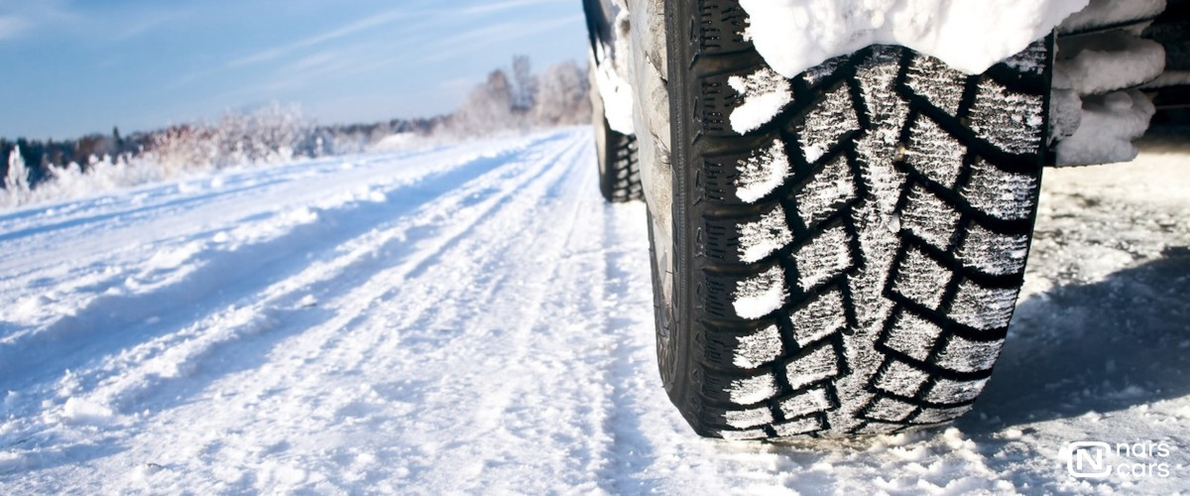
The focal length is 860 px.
Input: Where along the depth axis is the winter tire at column 614, row 155, counting from the camera? Measure in centimetres. Roughly is fine.
Output: 190cm
Input: camera to the tread block at column 827, row 124 distance pls
Measure in centimetres. Roughly is fine.
Output: 51cm
Input: Tell me how far into the scene point column 743, row 262 sits, measured from the camera. Measure in centimetres. Roughly is fine.
Output: 54cm
Input: Report the depth value at point column 710, row 369. Measure in centimetres. Roughly is fine.
Output: 58cm
